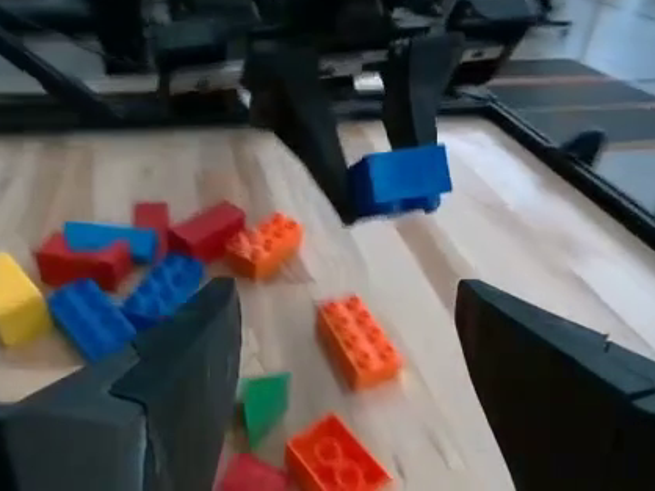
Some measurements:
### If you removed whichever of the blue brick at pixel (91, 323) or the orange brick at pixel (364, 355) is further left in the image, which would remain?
The orange brick

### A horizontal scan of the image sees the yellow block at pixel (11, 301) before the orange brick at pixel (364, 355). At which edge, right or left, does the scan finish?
Right

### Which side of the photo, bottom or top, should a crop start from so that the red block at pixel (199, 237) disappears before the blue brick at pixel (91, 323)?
Top

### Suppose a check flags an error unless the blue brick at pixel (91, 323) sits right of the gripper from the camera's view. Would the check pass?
No

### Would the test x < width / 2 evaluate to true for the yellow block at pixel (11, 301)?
Yes

